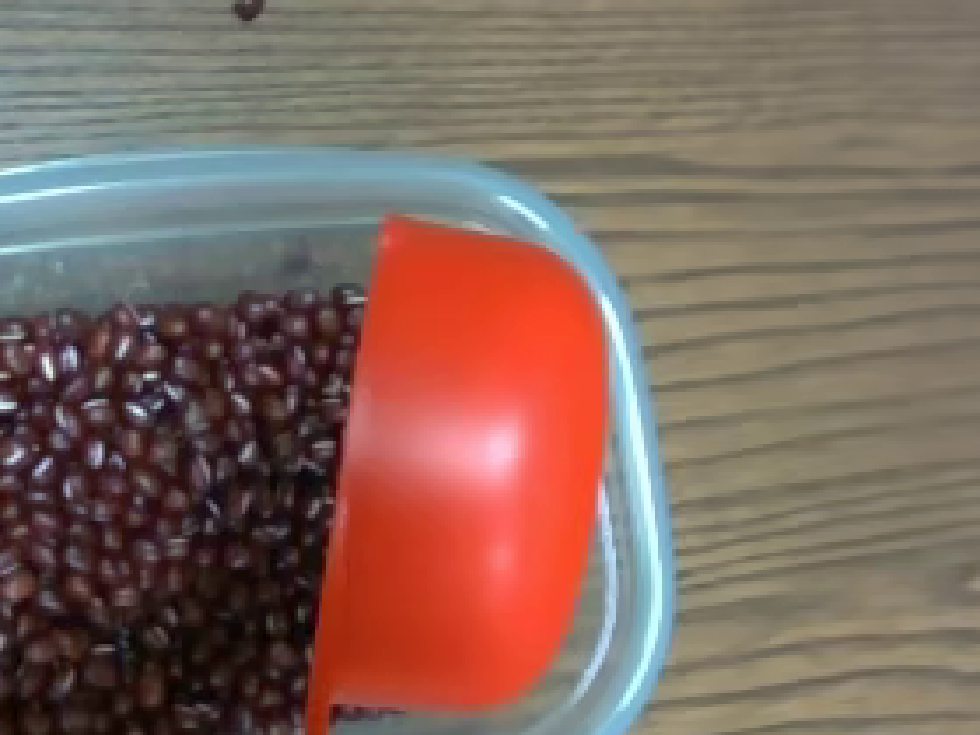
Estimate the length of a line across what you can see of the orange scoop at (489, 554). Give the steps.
True size ~ 2.9 cm
Edges: (333, 532), (583, 568)
Apparent size = sqrt((583 - 333)**2 + (568 - 532)**2) = 253 px
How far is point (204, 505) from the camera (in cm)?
21.0
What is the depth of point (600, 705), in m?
0.20
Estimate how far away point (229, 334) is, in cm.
21.1
